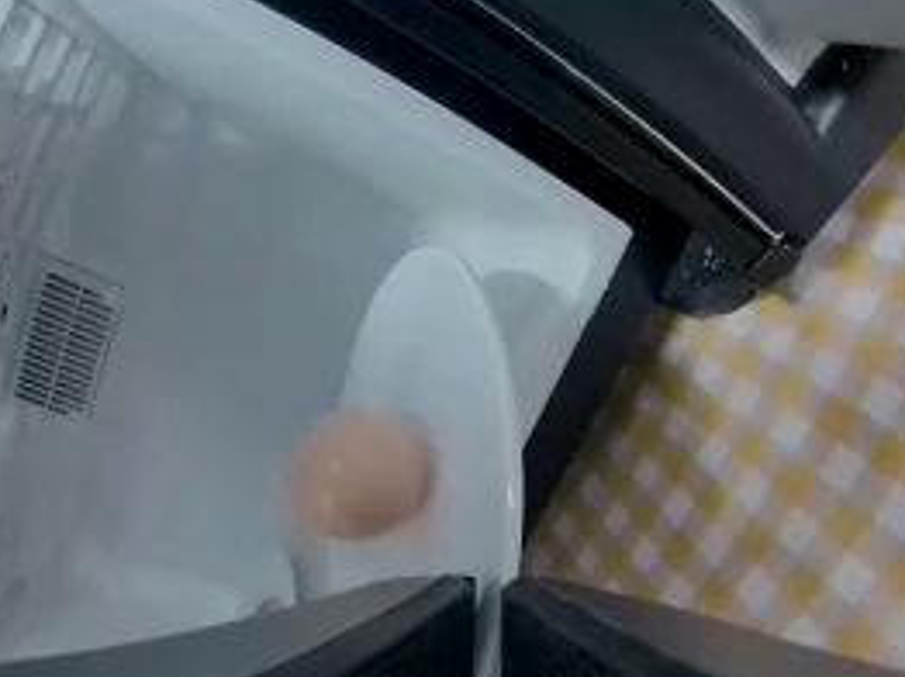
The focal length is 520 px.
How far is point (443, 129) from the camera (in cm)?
13.9
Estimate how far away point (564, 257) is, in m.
0.167
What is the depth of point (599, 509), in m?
0.195
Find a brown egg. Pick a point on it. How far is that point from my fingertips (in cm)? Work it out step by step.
Where the fingertips would meet: pixel (456, 577), depth ≈ 10.7 cm
Brown egg: pixel (364, 468), depth ≈ 14.7 cm
Forward = object depth − fingertip depth = 14.7 − 10.7 = 4.0 cm
Right of the fingertips ≈ -2.9 cm
Down from the fingertips ≈ -1.4 cm
Straight-line distance = √(forward² + right² + down²) = √(4.0² + (-2.9)² + (-1.4)²) = 5.1 cm
